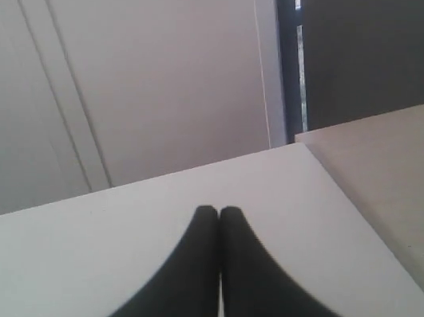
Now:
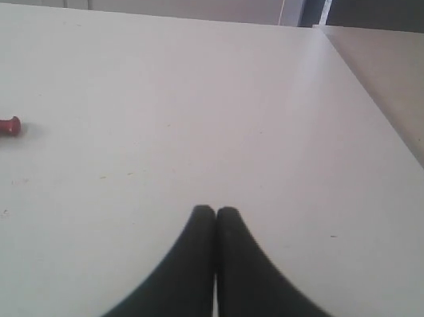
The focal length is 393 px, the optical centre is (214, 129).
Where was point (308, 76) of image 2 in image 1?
[303, 204]
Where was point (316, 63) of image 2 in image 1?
[306, 186]
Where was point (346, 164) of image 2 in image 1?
[353, 300]
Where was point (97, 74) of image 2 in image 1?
[131, 259]
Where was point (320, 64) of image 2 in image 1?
[310, 187]
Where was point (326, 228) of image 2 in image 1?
out of view
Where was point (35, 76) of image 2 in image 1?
[83, 278]
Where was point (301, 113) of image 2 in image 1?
[305, 251]
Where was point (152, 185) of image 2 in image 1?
out of view
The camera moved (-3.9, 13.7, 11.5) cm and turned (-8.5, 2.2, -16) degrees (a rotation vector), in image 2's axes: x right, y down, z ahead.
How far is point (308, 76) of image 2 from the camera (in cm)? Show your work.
Match in image 1: (303, 204)
Lens distortion: small
Without the rotation = (303, 204) rotated by (8.5, -2.2, 16) degrees = (270, 164)
Parallax in y = 164 - 76 = 88 px
Pixels from centre = 164 - 129 = 35 px
Depth = (focal length * move down - pixels from centre * move ahead) / parallax = (393 * 13.7 - 35 * 11.5) / 88 = (5384.1 - 402.5) / 88 = 4981.6 / 88 = 56.6 cm
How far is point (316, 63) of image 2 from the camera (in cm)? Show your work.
Match in image 1: (306, 186)
Lens distortion: small
Without the rotation = (306, 186) rotated by (8.5, -2.2, 16) degrees = (278, 148)
Parallax in y = 148 - 63 = 85 px
Pixels from centre = 148 - 129 = 19 px
Depth = (focal length * move down - pixels from centre * move ahead) / parallax = (393 * 13.7 - 19 * 11.5) / 85 = (5384.1 - 218.5) / 85 = 5165.6 / 85 = 60.8 cm
